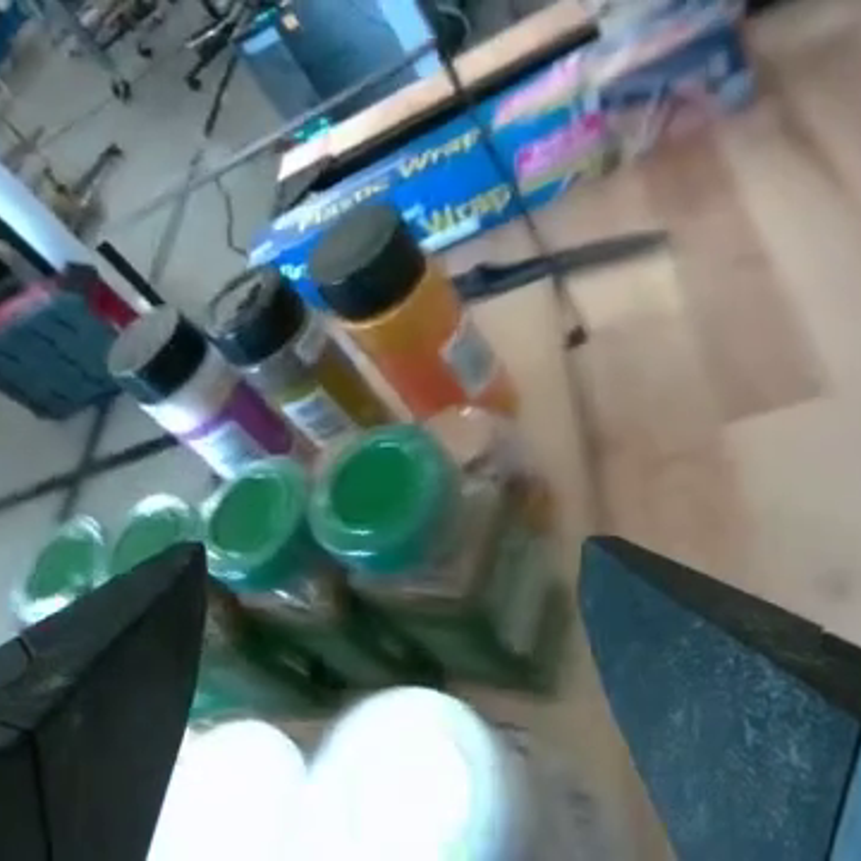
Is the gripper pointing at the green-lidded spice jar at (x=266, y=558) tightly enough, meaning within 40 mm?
no
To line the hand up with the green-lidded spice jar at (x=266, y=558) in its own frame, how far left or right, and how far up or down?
It's 2.8 cm to the left and 5.5 cm down.
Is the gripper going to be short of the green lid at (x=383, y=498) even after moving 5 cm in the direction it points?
yes
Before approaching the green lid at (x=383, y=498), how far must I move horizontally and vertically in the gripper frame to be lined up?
The in-plane displacement from the gripper axis to the green lid at (x=383, y=498) amounts to 0.5 cm to the right and 3.4 cm down.
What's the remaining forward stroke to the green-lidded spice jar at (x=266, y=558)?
10.5 cm in the pointing direction.
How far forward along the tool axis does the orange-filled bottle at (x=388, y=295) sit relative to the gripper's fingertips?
20.3 cm.
